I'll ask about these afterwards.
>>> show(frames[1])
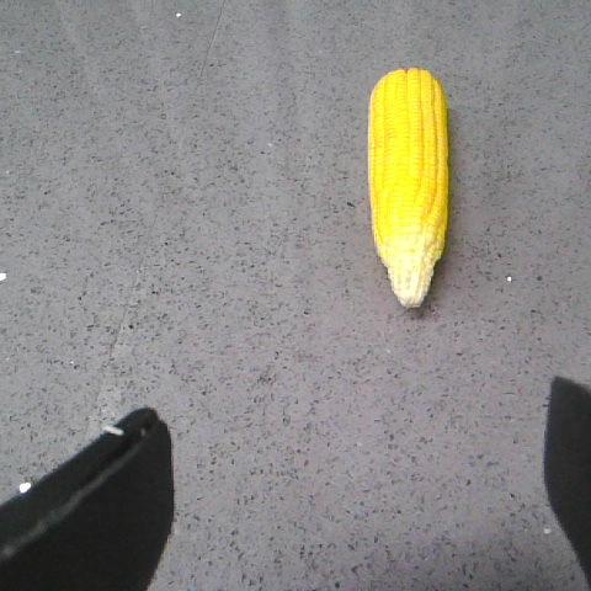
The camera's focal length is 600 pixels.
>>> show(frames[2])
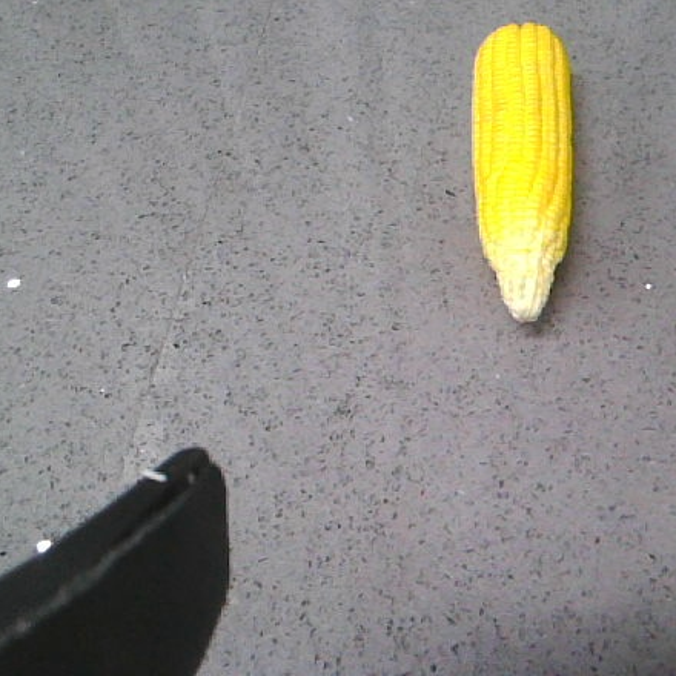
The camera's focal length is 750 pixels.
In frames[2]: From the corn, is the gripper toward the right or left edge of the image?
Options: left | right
left
